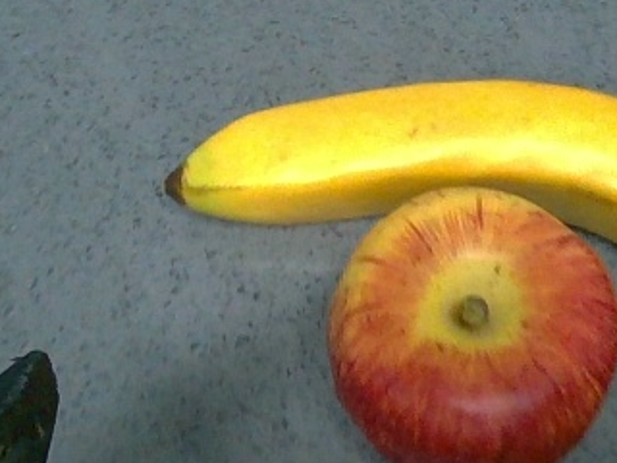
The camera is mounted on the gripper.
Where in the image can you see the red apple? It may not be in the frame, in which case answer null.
(x=477, y=330)
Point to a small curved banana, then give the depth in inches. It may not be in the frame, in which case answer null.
(x=527, y=161), 8.6 inches
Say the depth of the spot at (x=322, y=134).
Approximately 8.8 inches
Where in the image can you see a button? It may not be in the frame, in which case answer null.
null
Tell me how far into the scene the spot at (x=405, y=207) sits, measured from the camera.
Approximately 7.2 inches
